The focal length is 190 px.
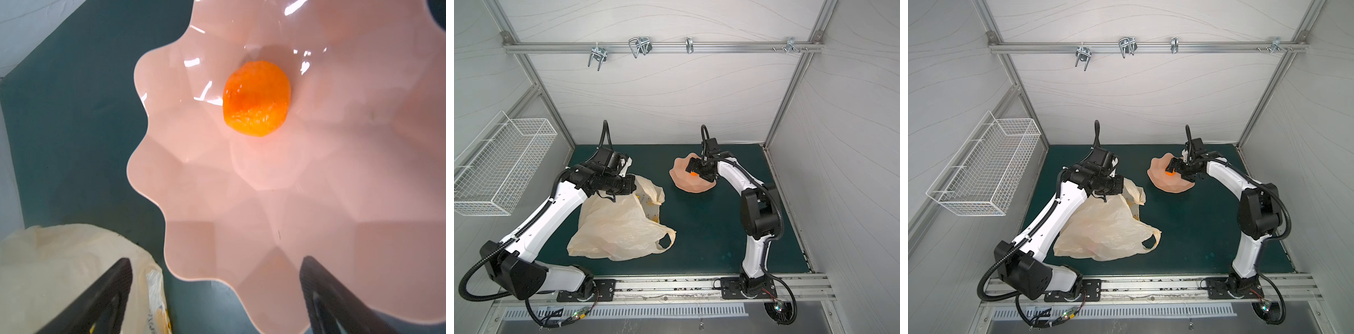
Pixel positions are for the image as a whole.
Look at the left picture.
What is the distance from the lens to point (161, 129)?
0.196 meters

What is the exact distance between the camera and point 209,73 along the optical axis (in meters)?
0.183

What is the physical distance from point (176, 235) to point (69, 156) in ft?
1.092

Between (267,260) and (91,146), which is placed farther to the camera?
(91,146)

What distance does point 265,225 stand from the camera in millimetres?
175

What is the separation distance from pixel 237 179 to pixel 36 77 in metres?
0.519

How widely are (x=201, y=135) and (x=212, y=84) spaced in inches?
1.99

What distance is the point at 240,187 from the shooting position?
0.195 metres

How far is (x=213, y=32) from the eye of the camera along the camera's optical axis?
0.161 meters

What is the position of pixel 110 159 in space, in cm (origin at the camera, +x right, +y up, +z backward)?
(-19.2, 1.2, -30.7)

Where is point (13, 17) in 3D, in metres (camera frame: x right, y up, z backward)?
(-0.370, 0.248, -0.304)

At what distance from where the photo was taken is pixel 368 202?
132 mm

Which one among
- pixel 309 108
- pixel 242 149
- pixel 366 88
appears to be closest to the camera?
pixel 366 88

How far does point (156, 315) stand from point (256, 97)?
0.332 metres

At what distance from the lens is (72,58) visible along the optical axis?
0.326 meters

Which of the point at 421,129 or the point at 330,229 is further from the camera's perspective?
the point at 330,229

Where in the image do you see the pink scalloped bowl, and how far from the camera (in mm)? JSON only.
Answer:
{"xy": [315, 202], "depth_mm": 159}

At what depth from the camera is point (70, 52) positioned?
12.89 inches
